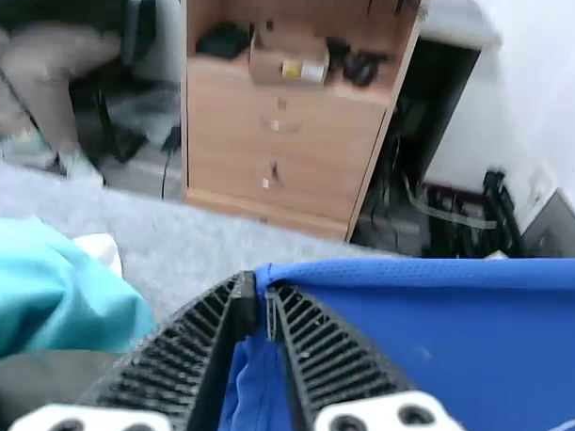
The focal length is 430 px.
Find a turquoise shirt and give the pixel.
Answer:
(51, 292)

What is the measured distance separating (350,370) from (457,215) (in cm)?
152.9

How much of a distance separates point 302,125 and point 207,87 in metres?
0.242

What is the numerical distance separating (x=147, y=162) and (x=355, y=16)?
0.917 metres

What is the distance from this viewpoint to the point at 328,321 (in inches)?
3.95

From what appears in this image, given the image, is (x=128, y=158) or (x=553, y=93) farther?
(x=128, y=158)

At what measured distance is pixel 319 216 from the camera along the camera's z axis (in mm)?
1181

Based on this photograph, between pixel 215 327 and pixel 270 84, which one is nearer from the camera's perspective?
pixel 215 327

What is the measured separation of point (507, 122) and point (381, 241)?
53.8 centimetres

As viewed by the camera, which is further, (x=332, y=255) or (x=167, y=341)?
(x=332, y=255)

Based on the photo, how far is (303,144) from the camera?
1.050 metres

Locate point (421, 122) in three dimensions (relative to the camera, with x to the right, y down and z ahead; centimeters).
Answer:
(46.5, -32.3, 150.6)

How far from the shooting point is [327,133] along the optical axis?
3.340 feet

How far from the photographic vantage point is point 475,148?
4.911 feet

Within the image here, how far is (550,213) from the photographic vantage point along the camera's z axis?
1.176 meters

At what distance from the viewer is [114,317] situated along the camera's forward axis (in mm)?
304

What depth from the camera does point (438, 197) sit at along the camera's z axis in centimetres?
159.0

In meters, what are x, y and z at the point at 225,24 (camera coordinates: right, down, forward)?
(-0.160, -0.492, 1.100)

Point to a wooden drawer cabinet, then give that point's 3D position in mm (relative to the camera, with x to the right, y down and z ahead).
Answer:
[286, 133], at (-2, -201, 1041)
